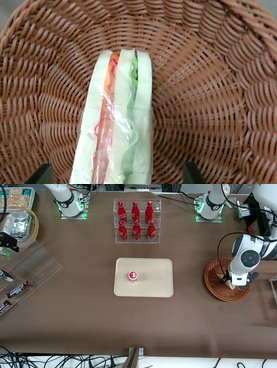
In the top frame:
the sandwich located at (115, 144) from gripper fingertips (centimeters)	2.1
